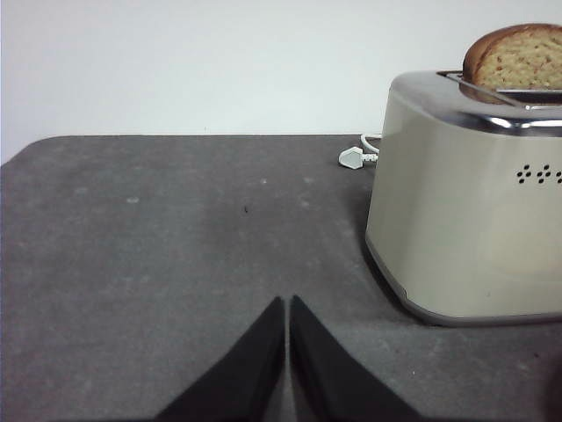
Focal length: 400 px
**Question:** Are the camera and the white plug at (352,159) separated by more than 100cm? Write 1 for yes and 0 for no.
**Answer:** 0

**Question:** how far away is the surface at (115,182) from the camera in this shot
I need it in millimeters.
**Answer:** 560mm

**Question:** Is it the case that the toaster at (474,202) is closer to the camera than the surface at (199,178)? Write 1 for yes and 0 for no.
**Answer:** 1

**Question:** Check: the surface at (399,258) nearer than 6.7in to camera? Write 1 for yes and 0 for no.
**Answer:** 0

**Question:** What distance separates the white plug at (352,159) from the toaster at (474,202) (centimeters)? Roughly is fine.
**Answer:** 37cm

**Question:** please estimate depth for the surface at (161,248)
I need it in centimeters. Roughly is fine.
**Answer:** 43cm

